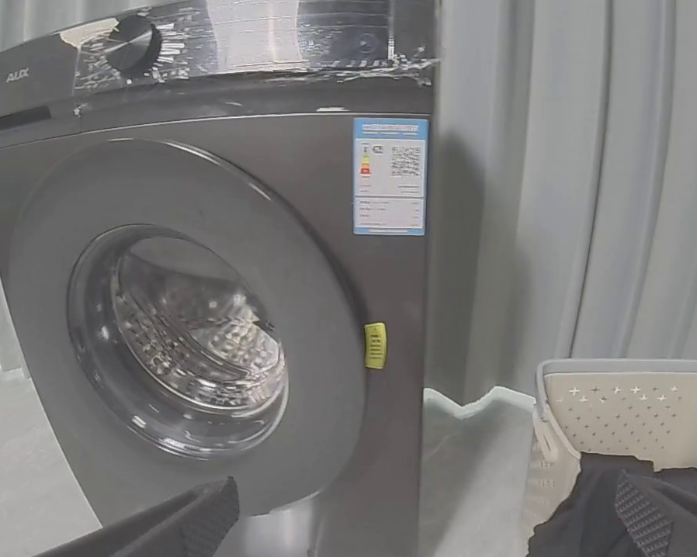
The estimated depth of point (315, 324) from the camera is 38.8 centimetres.
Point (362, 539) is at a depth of 54.2 centimetres.
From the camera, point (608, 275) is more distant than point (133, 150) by 55.3 centimetres.
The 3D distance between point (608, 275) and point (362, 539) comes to 85.9 centimetres.
